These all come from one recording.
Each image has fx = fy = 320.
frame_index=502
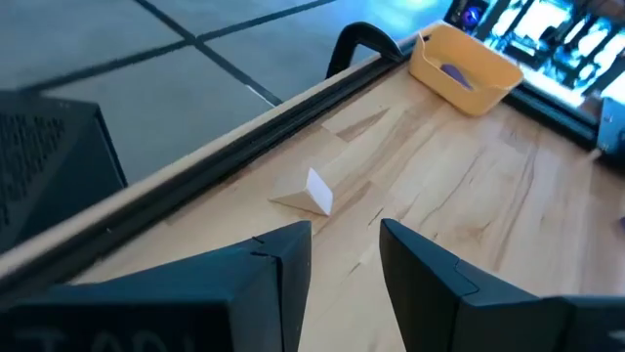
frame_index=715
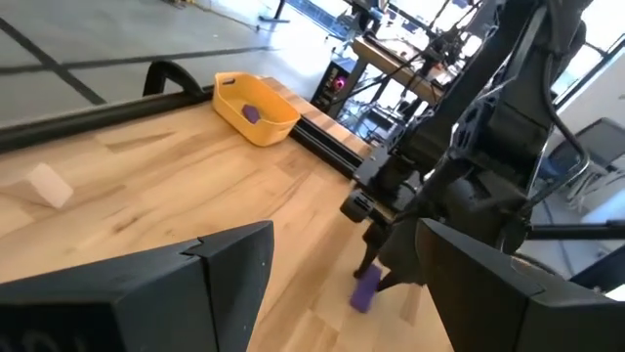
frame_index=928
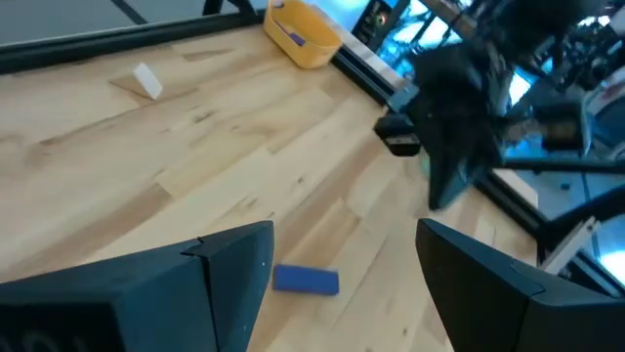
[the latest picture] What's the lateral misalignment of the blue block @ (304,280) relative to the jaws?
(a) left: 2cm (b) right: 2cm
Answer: (a) left: 2cm
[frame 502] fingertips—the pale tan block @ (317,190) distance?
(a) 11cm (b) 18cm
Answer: (b) 18cm
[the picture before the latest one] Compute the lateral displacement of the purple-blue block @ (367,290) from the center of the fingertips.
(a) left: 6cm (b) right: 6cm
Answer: (b) right: 6cm
